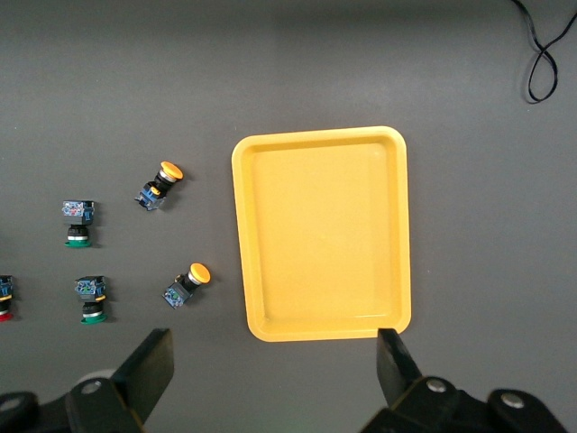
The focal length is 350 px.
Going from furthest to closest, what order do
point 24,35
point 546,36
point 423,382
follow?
point 24,35 > point 546,36 > point 423,382

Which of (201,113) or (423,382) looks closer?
(423,382)

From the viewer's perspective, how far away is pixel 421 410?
92mm

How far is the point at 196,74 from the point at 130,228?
0.921 feet

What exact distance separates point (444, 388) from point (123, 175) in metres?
0.597

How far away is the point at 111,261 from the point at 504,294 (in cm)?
67.0

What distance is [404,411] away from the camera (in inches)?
3.54

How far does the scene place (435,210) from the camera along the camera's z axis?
0.560 meters

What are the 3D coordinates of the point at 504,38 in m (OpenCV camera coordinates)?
(0.321, -0.270, 0.520)

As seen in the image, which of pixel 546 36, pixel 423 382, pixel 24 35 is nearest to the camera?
pixel 423 382

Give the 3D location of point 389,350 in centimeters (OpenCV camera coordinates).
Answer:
(3.6, 4.9, 12.9)

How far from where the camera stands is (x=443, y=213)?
560 mm

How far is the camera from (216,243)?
23.28 inches

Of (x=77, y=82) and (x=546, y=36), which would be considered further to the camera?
(x=77, y=82)

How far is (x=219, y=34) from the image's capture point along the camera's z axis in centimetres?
54.5

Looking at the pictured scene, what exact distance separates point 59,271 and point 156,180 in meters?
0.259

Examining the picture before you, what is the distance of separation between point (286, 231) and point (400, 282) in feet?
0.665

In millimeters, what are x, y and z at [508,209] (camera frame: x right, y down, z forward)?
(348, -13, 553)

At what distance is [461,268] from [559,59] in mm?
346

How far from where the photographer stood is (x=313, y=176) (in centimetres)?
56.4

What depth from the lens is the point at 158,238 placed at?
0.597 metres

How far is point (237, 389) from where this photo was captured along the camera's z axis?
0.625m

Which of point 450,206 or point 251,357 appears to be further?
point 251,357
